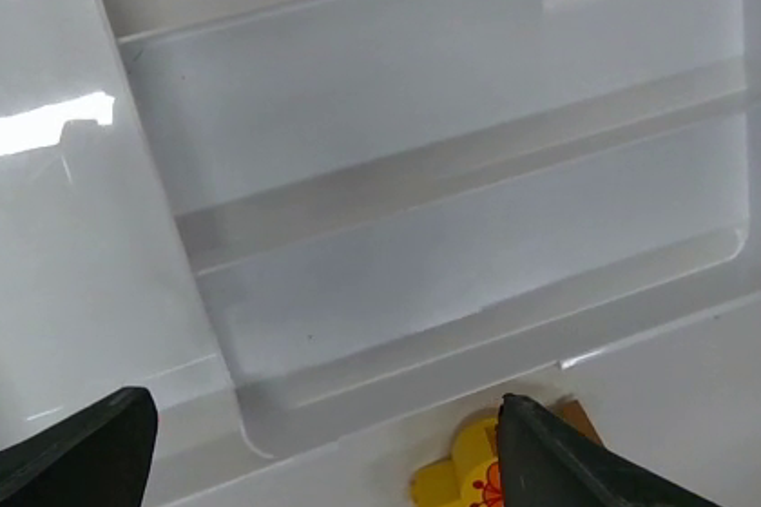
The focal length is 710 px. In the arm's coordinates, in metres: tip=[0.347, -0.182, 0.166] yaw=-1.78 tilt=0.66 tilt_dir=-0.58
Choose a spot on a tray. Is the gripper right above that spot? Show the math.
Tray: pixel (457, 86)
Going straight down, the gripper lands at: (233, 270)
Error right in the image ≈ 0.092 m
Error up in the image ≈ 0.072 m
Image right, in the arm's axes = (cos(yaw), sin(yaw)) = (cos(-1.78), sin(-1.78)) = (-0.208, -0.978)
Image up, in the arm's axes = (-sin(yaw), cos(yaw)) = (0.978, -0.208)
Move = error right · image right + error up · image up = 0.092 · (-0.208, -0.978) + 0.072 · (0.978, -0.208) = (0.051, -0.105) m
New position = tip + move = (0.347, -0.182) + (0.051, -0.105) = (0.398, -0.287) m
Distance to move = √(0.051² + (-0.105)²) = 0.117 m
Lined up (within 0.02 m)? 0.117 ≥ 0.02, so no
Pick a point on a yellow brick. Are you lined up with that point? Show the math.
Yellow brick: pixel (459, 502)
Going straight down, the gripper lands at: (233, 270)
Error right in the image ≈ 0.093 m
Error up in the image ≈ -0.104 m
Image right, in the arm's axes = (cos(yaw), sin(yaw)) = (cos(-1.78), sin(-1.78)) = (-0.208, -0.978)
Image up, in the arm's axes = (-sin(yaw), cos(yaw)) = (0.978, -0.208)
Move = error right · image right + error up · image up = 0.093 · (-0.208, -0.978) + (-0.104) · (0.978, -0.208) = (-0.121, -0.069) m
New position = tip + move = (0.347, -0.182) + (-0.121, -0.069) = (0.226, -0.251) m
Distance to move = √((-0.121)² + (-0.069)²) = 0.139 m
Lined up (within 0.02 m)? 0.139 ≥ 0.02, so no
